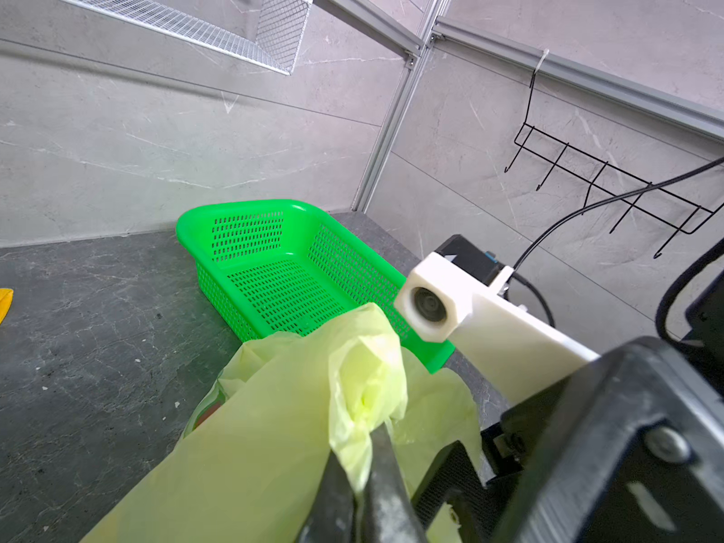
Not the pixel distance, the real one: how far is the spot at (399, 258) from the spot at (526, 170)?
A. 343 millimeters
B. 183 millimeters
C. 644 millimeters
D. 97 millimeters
A
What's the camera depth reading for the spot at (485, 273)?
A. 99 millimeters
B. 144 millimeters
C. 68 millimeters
B
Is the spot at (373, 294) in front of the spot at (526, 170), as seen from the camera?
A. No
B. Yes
B
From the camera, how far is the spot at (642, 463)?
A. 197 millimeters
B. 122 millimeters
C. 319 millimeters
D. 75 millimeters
D
